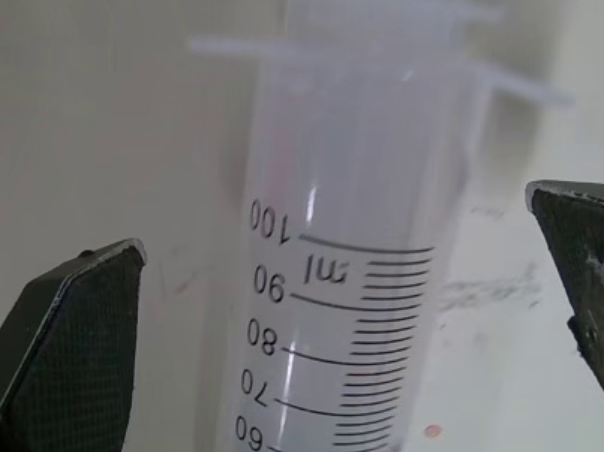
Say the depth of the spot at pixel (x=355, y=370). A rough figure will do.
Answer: About 101 millimetres
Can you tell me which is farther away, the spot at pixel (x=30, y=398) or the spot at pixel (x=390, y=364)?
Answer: The spot at pixel (x=390, y=364)
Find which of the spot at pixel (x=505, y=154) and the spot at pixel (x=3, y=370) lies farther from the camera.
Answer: The spot at pixel (x=505, y=154)
